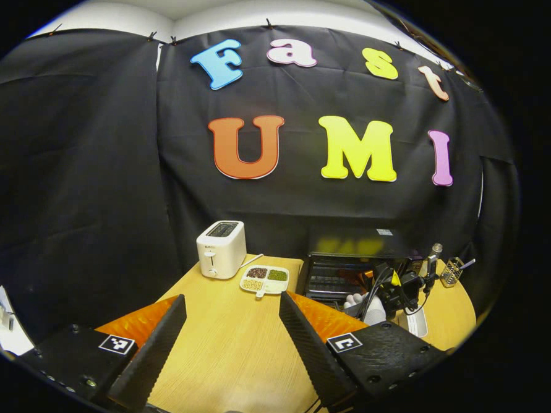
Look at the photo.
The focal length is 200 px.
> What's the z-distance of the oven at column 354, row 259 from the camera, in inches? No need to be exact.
16 inches.
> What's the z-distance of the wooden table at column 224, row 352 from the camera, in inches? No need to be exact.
12 inches.
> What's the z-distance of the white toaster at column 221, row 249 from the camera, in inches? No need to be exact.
21 inches.
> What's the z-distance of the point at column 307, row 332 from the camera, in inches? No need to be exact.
3 inches.
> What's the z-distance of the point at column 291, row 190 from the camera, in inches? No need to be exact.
30 inches.
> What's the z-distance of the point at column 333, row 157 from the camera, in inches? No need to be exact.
29 inches.
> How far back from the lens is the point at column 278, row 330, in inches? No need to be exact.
15 inches.
